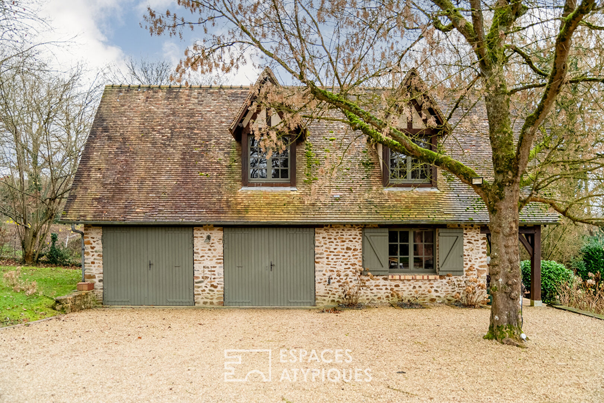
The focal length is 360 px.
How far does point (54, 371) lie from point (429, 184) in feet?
29.3

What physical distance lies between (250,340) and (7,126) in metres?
12.5

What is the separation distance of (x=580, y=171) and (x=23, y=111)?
16.5 m

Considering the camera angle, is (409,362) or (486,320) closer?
(409,362)

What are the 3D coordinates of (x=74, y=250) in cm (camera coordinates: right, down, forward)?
(-1016, 217, 1605)

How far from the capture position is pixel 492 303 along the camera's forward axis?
599cm

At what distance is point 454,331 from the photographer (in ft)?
22.1

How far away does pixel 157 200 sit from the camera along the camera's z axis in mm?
9172

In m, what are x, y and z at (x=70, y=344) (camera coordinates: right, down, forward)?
(-3.99, 2.47, 6.20)

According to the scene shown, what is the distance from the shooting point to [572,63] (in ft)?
18.6

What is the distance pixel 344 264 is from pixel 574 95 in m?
5.79

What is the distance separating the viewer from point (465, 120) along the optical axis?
8180mm

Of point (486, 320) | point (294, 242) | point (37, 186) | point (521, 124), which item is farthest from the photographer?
point (37, 186)

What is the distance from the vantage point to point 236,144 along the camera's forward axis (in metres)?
10.4

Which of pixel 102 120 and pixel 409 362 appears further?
pixel 102 120

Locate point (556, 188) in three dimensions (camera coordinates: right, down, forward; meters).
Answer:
(6.03, -0.30, 8.50)

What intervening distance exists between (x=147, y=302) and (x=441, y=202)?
8.05 m

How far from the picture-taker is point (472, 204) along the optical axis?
372 inches

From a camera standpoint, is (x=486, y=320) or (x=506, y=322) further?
(x=486, y=320)

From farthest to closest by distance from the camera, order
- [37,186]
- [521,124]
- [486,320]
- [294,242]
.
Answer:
[37,186]
[521,124]
[294,242]
[486,320]

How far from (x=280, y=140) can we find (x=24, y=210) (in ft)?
38.0

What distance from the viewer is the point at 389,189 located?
9727 mm

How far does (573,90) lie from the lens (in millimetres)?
6281
